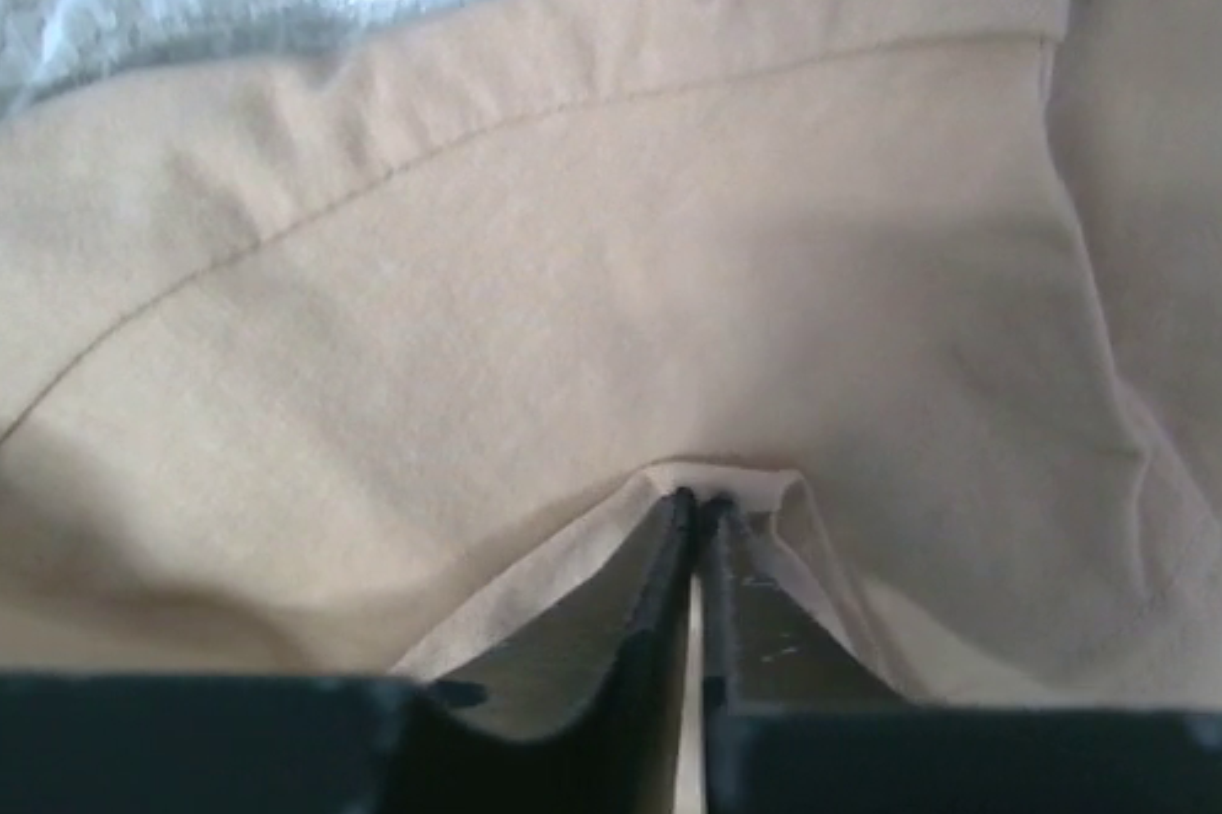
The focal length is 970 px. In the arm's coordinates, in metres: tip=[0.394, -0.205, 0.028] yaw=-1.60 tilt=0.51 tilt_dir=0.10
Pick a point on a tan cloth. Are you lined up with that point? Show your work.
Tan cloth: pixel (333, 345)
Going straight down, the gripper lands at: (700, 511)
Offset right in the image ≈ -0.054 m
Offset up in the image ≈ 0.027 m
Image right, in the arm's axes = (cos(yaw), sin(yaw)) = (cos(-1.60), sin(-1.60)) = (-0.029, -1.000)
Image up, in the arm's axes = (-sin(yaw), cos(yaw)) = (1.000, -0.029)
Move = offset right × image right + offset up × image up = -0.054 × (-0.029, -1.000) + 0.027 × (1.000, -0.029) = (0.029, 0.053) m
New position = tip + move = (0.394, -0.205) + (0.029, 0.053) = (0.423, -0.152) m
Distance to move = √(0.029² + 0.053²) = 0.060 m
Lined up (within 0.02 m)? 0.060 ≥ 0.02, so no
